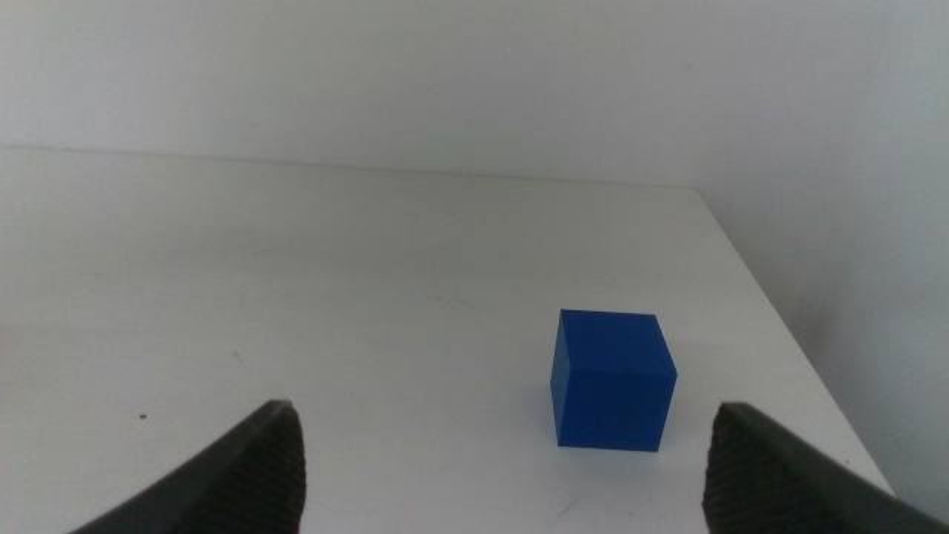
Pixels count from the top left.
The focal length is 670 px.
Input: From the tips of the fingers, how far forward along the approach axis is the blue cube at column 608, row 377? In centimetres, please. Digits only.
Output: 17.8
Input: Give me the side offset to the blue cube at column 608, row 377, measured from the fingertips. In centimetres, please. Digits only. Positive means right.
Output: 5.6
